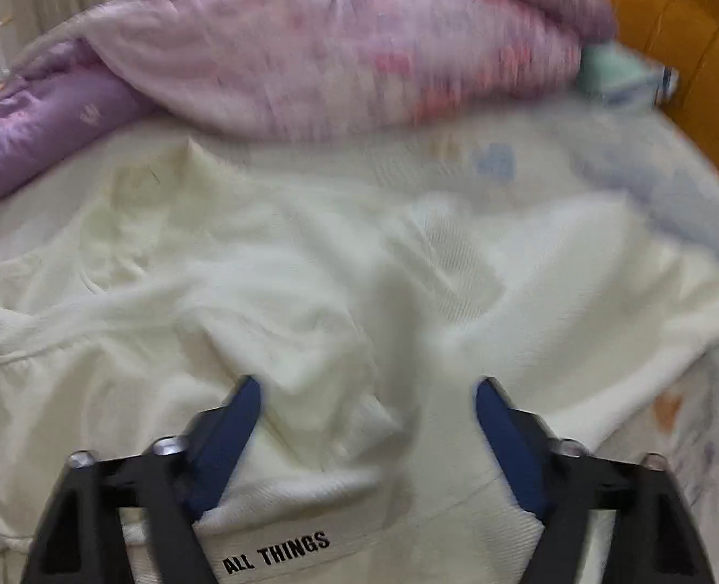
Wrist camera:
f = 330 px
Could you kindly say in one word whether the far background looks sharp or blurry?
Blurry
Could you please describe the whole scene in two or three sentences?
A cream garment with black lettering lies spread out and partly rumpled on a patterned sheet. Behind it is a bundled pink and purple floral cover, with a small mint-green item near an orange-brown surface at the upper right. Two dark gripper jaws with blue tips reach in from the bottom of the view.
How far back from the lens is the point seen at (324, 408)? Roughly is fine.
19 centimetres.
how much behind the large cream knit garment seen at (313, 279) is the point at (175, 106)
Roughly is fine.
10 centimetres.
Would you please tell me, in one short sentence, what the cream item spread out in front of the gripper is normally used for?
It is normally worn as clothing on the body.
